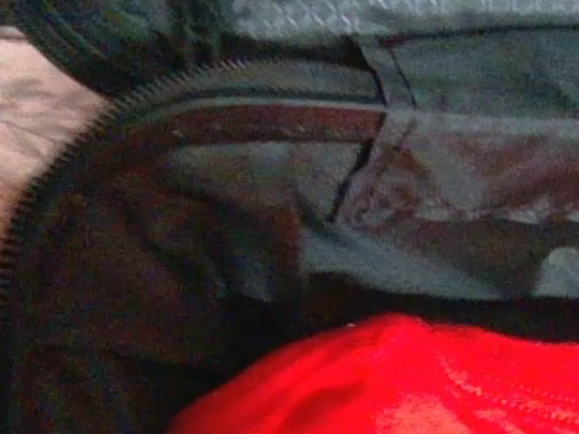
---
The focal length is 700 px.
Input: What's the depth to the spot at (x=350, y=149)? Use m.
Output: 0.172 metres.
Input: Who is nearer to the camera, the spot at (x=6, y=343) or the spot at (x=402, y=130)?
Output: The spot at (x=6, y=343).
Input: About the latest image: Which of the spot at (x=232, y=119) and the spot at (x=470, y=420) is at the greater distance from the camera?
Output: The spot at (x=470, y=420).
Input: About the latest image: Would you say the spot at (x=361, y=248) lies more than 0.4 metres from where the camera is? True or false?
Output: False.
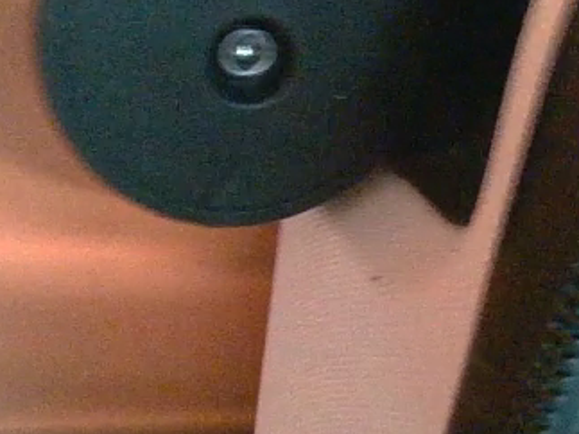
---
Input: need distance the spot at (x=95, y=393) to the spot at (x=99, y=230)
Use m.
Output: 0.052 metres.
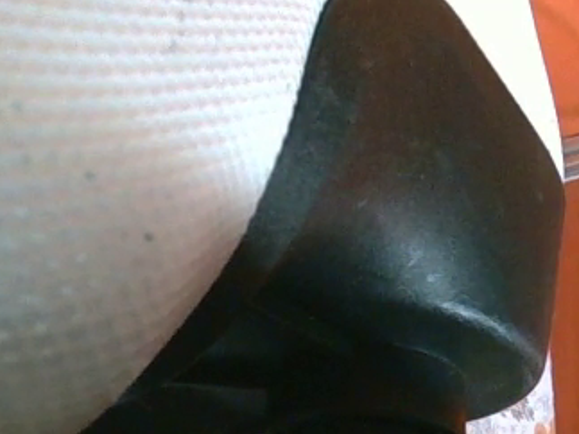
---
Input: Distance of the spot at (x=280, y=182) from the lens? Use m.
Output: 0.068 metres.
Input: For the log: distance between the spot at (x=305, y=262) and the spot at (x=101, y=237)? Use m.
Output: 0.021 metres.
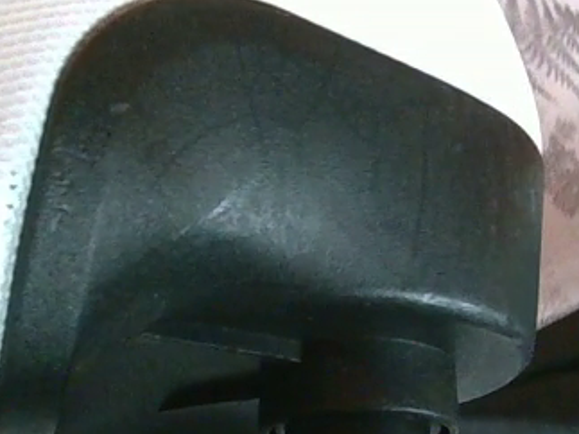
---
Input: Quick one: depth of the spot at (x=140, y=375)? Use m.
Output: 0.068 metres.
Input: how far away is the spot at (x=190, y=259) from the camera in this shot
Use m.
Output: 0.063 metres.
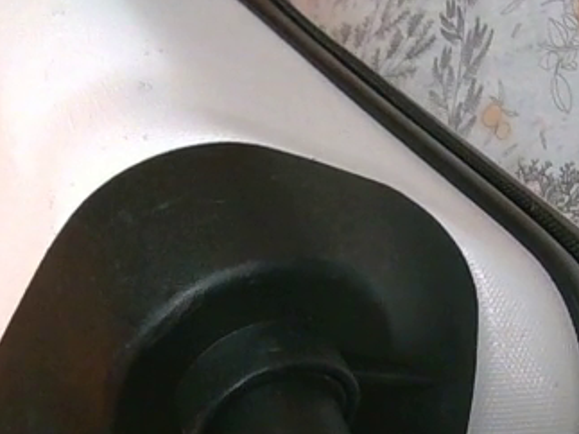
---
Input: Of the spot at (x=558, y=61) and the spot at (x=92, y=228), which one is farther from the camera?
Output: The spot at (x=558, y=61).
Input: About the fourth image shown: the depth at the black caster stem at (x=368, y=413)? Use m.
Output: 0.073 metres.
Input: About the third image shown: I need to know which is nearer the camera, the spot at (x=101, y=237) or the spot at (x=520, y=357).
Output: The spot at (x=101, y=237).
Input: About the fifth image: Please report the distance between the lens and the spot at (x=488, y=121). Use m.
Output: 0.336 metres.
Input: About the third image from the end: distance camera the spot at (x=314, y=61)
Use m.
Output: 0.072 metres.
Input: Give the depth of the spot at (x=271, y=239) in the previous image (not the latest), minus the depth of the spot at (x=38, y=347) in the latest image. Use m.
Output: -0.043 metres.
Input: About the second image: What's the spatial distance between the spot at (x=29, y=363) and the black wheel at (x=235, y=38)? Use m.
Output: 0.113 metres.
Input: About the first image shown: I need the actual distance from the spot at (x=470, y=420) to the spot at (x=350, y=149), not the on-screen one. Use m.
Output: 0.083 metres.
